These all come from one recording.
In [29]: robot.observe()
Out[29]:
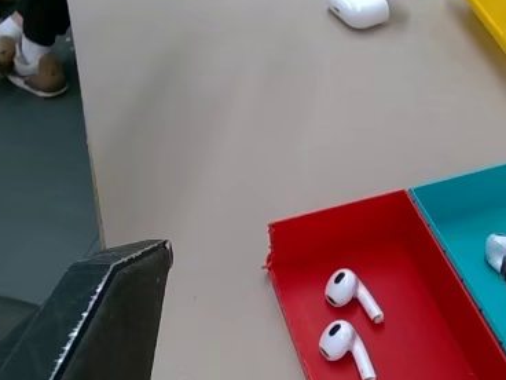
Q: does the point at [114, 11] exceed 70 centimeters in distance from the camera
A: no
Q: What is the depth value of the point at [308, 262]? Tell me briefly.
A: The depth of the point at [308, 262] is 27.5 centimeters.
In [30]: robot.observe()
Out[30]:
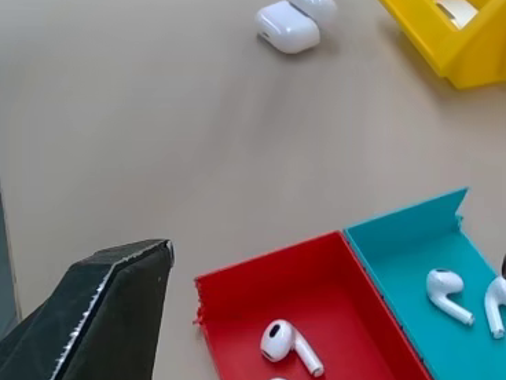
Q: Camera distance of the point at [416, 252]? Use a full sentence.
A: The point at [416, 252] lies at roughly 27.6 centimeters from the camera.
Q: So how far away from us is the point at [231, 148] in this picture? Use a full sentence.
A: The distance between the lens and the point at [231, 148] is 34.3 centimeters.
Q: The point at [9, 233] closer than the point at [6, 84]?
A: yes
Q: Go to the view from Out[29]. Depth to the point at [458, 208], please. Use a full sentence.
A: Measured from the camera, the point at [458, 208] is 28.4 centimeters away.
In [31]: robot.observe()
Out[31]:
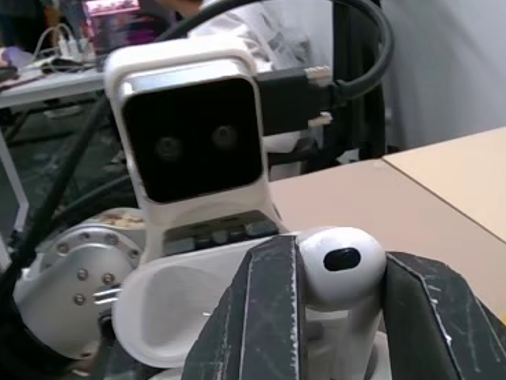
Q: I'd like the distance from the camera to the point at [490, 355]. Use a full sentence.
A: In camera coordinates, the point at [490, 355] has a depth of 6.2 centimeters.
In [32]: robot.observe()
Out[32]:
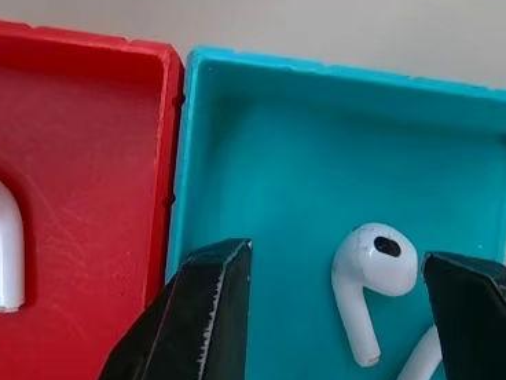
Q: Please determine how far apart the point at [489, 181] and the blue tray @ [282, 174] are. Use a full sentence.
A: Between the point at [489, 181] and the blue tray @ [282, 174], the distance is 4.7 centimeters.
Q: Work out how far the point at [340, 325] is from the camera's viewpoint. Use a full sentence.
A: Measured from the camera, the point at [340, 325] is 11.9 centimeters away.
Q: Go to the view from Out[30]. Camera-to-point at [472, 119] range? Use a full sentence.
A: The distance between the lens and the point at [472, 119] is 35.2 centimeters.
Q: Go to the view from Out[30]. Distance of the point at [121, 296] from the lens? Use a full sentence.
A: Seen from the camera, the point at [121, 296] lies at a depth of 7.4 centimeters.
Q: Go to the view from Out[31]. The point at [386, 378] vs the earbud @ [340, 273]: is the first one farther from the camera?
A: yes
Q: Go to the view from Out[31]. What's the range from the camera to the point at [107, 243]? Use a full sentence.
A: The estimated depth of the point at [107, 243] from the camera is 24.4 centimeters.
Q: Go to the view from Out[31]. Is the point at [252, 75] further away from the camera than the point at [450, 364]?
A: yes
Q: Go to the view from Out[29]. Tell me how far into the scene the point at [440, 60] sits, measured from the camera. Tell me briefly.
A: The point at [440, 60] is at a depth of 39.0 centimeters.
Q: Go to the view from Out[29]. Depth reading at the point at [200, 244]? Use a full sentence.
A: The estimated depth of the point at [200, 244] from the camera is 29.0 centimeters.
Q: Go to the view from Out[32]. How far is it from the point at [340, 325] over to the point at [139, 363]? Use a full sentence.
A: A straight line from the point at [340, 325] to the point at [139, 363] would be 6.4 centimeters long.
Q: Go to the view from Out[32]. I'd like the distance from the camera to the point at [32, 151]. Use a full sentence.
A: Measured from the camera, the point at [32, 151] is 11.9 centimeters away.
